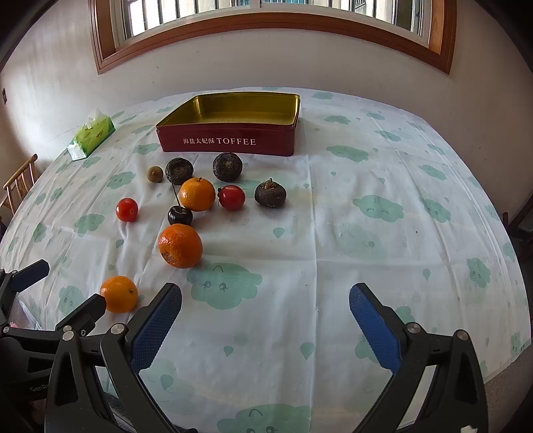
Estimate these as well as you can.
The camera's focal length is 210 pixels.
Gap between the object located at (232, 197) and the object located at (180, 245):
5 centimeters
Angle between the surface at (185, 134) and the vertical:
2°
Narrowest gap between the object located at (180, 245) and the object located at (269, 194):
8 centimeters
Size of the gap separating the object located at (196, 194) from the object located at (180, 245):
4 centimeters
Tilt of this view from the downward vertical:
40°
